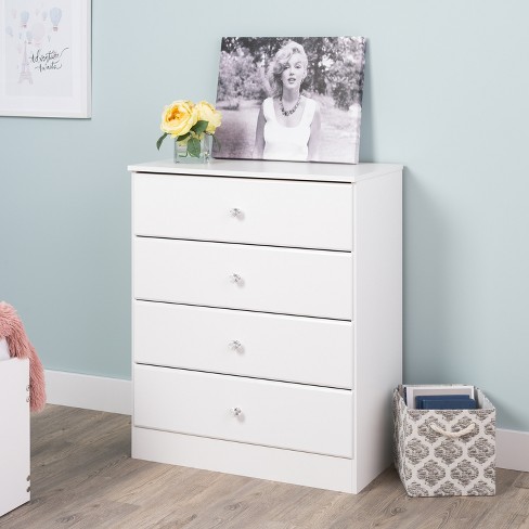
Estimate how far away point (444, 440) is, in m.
2.59
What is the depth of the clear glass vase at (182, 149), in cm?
285.5
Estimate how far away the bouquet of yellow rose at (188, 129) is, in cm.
282.2
